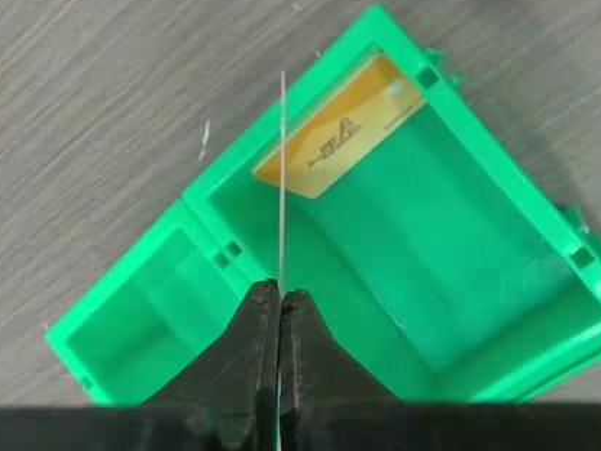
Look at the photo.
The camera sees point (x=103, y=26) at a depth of 371 mm.
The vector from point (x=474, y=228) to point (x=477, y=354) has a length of 67 mm.
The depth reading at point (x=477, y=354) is 328 mm.
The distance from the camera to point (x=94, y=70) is 379 mm.
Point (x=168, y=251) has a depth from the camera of 307 mm.
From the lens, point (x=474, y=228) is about 321 mm away.
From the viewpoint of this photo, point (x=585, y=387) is 320 mm away.
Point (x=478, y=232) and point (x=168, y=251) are 156 mm apart.
